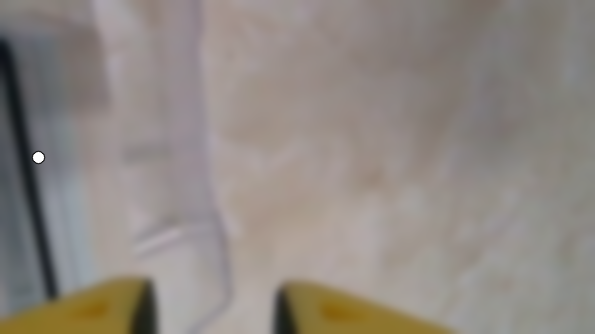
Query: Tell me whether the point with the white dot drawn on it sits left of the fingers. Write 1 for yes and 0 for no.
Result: 1
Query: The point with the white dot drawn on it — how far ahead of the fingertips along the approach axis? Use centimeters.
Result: Roughly 8.0 cm ahead of the tips.
